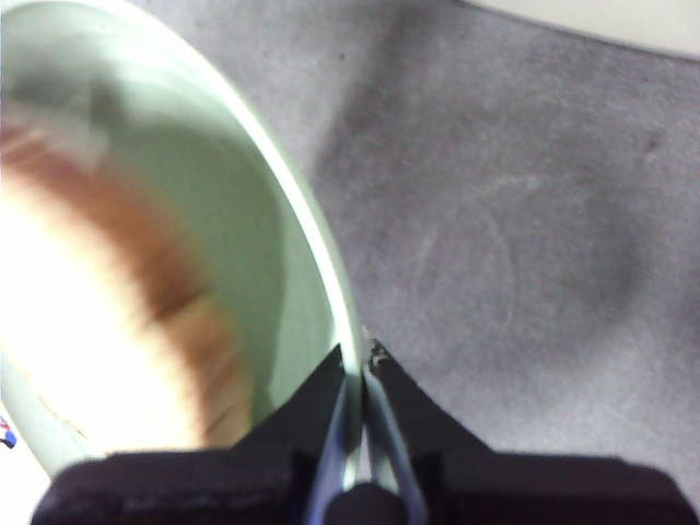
> closer one? the point at (614, 45) / the point at (342, 389)
Reply in plain English.
Of the point at (614, 45) and the point at (342, 389), the shallower in depth is the point at (342, 389).
> Say the depth of the point at (124, 84). In mm, please. Reply in plain English.
The distance between the lens and the point at (124, 84) is 163 mm.
> Which of the point at (249, 328) and the point at (393, 168) is the camera farther from? Reply in plain English.
As for the point at (249, 328) and the point at (393, 168), the farther away is the point at (393, 168).
